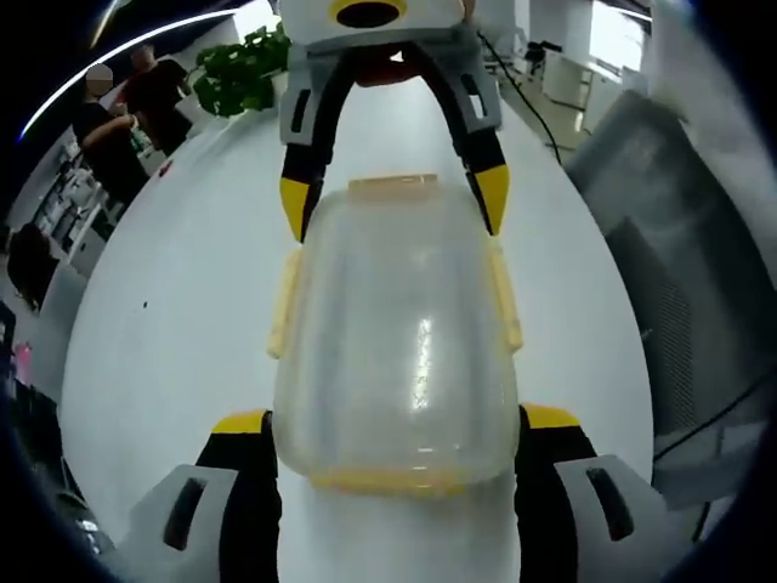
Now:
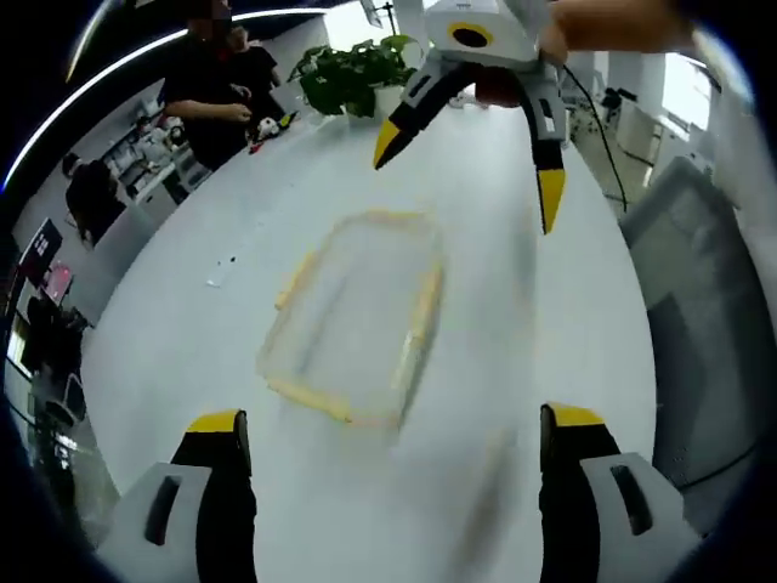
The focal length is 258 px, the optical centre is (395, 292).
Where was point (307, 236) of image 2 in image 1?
[210, 260]
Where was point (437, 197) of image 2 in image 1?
[344, 178]
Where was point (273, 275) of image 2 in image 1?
[184, 314]
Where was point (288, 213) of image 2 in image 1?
[192, 236]
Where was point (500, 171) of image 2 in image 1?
[417, 134]
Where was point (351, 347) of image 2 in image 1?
[269, 390]
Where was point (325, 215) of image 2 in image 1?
[226, 230]
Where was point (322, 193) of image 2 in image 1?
[223, 205]
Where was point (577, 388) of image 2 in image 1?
[553, 384]
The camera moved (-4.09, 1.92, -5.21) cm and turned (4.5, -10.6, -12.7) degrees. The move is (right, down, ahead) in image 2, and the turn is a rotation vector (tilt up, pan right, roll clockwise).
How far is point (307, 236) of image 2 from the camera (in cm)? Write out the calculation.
Same point in image 1: (210, 260)
Lens distortion: too large to triangulate
Depth ≈ 35.7 cm
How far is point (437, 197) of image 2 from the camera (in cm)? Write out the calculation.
Same point in image 1: (344, 178)
Lens distortion: too large to triangulate
Depth ≈ 36.4 cm
